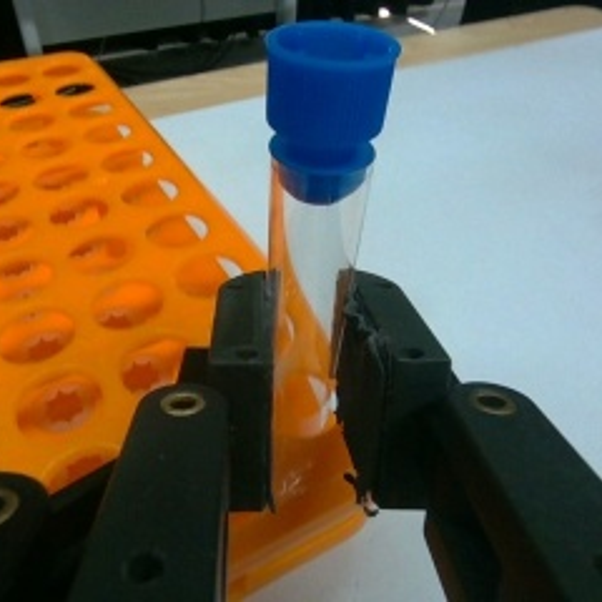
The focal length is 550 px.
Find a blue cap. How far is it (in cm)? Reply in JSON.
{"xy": [354, 63], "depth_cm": 5.4}
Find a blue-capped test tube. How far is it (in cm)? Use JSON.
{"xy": [309, 166], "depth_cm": 6.2}
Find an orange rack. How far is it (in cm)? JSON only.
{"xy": [1, 244], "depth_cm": 15.4}
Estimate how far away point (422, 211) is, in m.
0.25
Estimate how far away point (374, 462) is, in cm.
8.1
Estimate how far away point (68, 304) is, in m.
0.14
